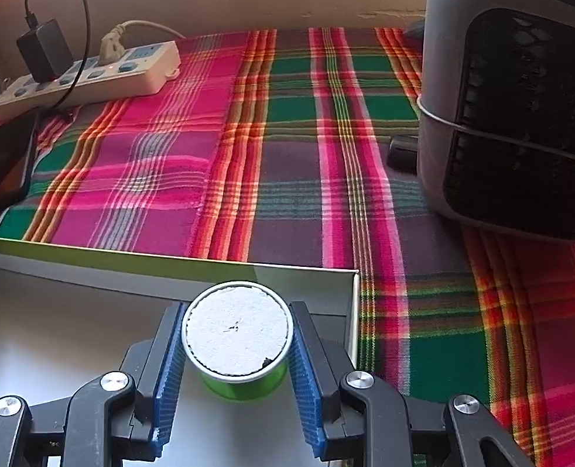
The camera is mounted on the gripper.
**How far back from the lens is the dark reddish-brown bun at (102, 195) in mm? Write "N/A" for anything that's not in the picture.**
N/A

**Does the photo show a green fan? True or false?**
false

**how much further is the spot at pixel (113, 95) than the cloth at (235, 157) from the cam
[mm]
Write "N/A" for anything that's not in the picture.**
Something like 74 mm.

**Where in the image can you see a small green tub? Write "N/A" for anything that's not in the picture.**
(238, 344)

